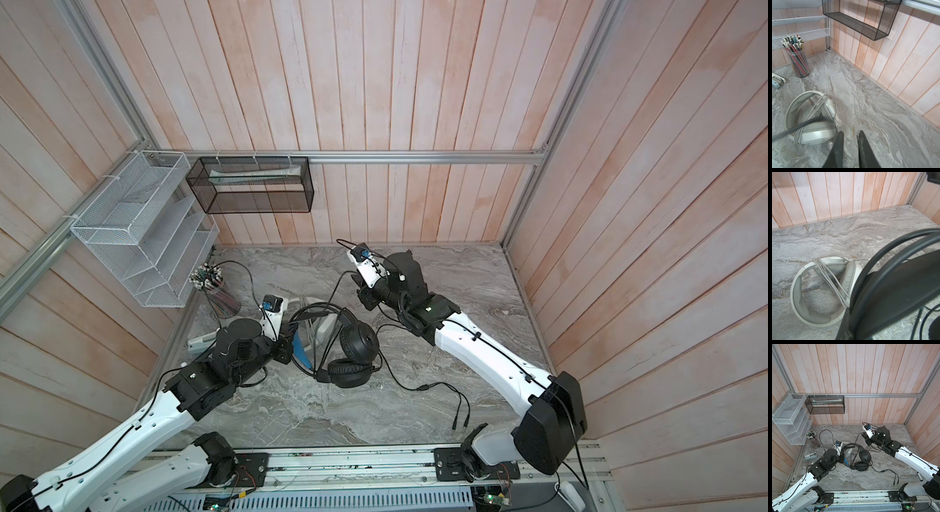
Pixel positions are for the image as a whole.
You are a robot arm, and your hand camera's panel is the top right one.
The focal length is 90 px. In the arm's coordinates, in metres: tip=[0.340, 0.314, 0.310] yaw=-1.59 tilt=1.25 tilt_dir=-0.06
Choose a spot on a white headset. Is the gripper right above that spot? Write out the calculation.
White headset: at (817, 135)
Going straight down, the gripper lands at: (838, 167)
Error right in the image ≈ -0.067 m
Error up in the image ≈ 0.056 m
Image right, in the arm's axes = (cos(yaw), sin(yaw)) = (cos(-1.59), sin(-1.59)) = (-0.019, -1.000)
Image up, in the arm's axes = (-sin(yaw), cos(yaw)) = (1.000, -0.019)
Move = error right × image right + error up × image up = -0.067 × (-0.019, -1.000) + 0.056 × (1.000, -0.019) = (0.057, 0.066) m
Target = tip + move = (0.340, 0.314) + (0.057, 0.066) = (0.397, 0.380) m
Distance to move = √(0.057² + 0.066²) = 0.087 m
Lined up (within 0.02 m)? 0.087 ≥ 0.02, so no
